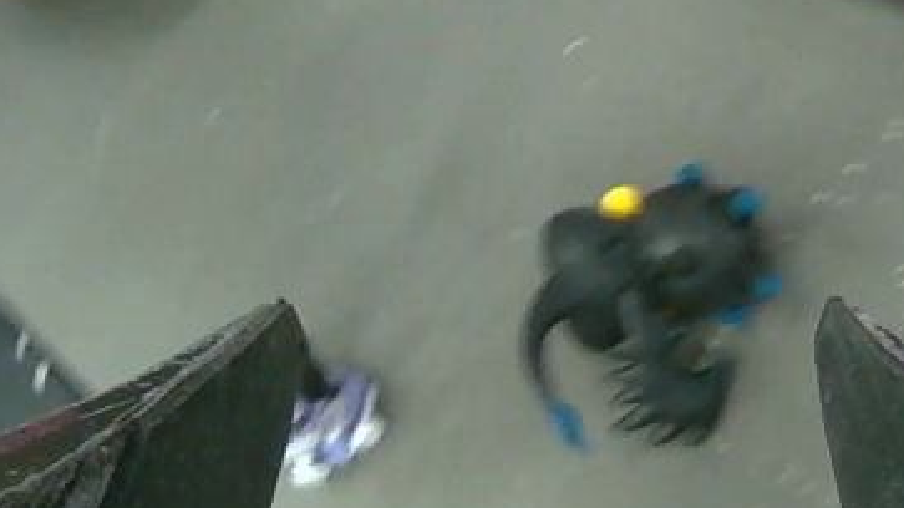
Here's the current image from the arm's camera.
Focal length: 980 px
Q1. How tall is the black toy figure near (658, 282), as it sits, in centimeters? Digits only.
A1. 3.6

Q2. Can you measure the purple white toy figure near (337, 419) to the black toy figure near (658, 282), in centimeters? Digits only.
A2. 10.9

